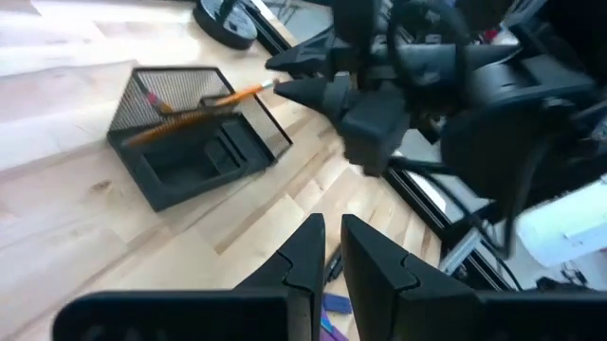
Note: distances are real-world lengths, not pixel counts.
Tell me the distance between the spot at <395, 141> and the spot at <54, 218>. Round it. 11 inches.
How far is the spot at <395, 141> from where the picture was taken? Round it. 9 inches.
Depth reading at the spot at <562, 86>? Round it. 6 inches.
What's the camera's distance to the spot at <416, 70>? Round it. 9 inches.
